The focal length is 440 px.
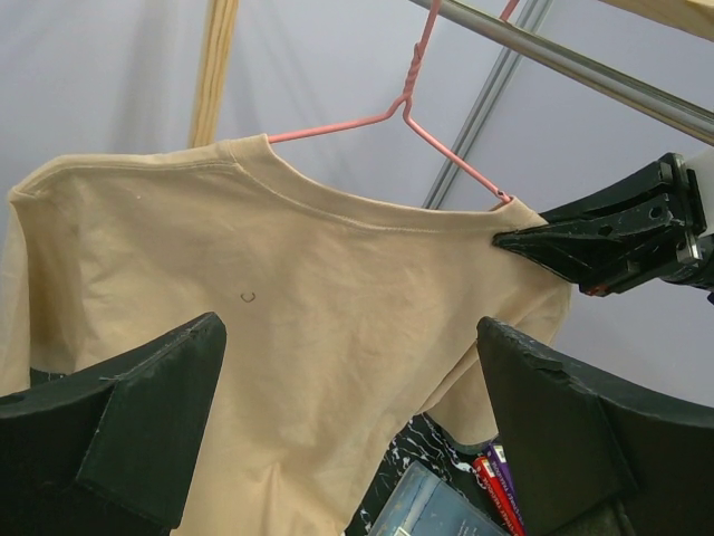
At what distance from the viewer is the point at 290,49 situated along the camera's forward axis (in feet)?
1.90

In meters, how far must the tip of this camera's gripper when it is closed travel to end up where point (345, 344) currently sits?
0.26

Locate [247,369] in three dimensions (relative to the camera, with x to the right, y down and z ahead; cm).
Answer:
(-10.3, 9.0, 40.3)

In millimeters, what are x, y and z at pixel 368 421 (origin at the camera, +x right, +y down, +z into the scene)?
(10, 150, 436)

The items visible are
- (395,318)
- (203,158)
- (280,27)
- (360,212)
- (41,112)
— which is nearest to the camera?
(203,158)

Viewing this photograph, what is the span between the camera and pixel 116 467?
82 millimetres

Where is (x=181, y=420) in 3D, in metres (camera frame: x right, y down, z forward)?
(-0.046, 0.039, 0.112)

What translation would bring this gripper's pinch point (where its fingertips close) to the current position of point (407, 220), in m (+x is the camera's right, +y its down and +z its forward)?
(0.040, -0.059, 0.185)

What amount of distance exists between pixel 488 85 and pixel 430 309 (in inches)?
25.81

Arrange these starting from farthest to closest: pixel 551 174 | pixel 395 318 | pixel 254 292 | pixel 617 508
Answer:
pixel 551 174
pixel 395 318
pixel 254 292
pixel 617 508

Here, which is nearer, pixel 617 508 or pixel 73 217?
pixel 617 508

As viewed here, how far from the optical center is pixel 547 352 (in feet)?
0.36

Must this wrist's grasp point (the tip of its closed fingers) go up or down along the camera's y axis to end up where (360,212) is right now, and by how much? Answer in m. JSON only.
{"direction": "up", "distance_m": 0.063}

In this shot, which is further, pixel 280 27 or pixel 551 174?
pixel 551 174

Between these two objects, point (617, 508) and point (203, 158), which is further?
point (203, 158)

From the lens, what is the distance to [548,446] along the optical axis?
0.317 ft

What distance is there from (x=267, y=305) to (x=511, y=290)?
0.677 ft

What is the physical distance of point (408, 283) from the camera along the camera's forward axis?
374 mm

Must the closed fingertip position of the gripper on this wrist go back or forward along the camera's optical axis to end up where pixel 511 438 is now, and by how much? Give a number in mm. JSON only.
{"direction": "back", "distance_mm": 31}

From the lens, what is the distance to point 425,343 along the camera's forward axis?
0.40 m

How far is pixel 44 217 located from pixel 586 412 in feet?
1.12

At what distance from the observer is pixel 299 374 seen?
0.41 meters

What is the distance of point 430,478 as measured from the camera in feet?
2.03

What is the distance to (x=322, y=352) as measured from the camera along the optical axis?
1.325ft

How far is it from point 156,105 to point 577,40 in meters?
0.70

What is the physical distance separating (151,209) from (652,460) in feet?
1.03

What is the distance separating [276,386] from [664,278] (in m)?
0.34
